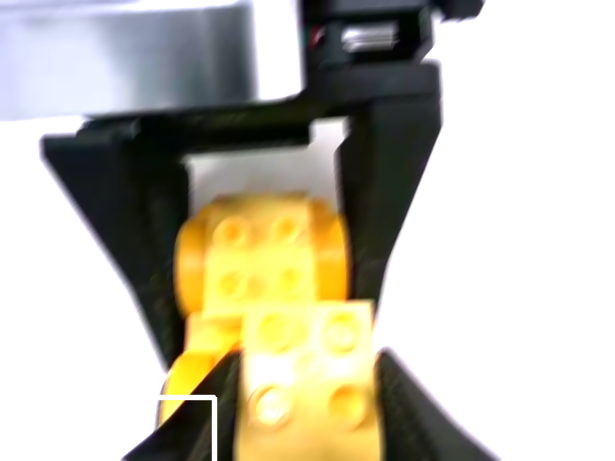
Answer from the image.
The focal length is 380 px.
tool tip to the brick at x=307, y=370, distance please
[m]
0.007 metres.

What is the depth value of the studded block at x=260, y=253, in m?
0.113 metres.

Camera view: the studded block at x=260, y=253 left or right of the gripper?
Left.

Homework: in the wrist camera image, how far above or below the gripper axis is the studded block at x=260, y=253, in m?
Up: 0.019 metres.

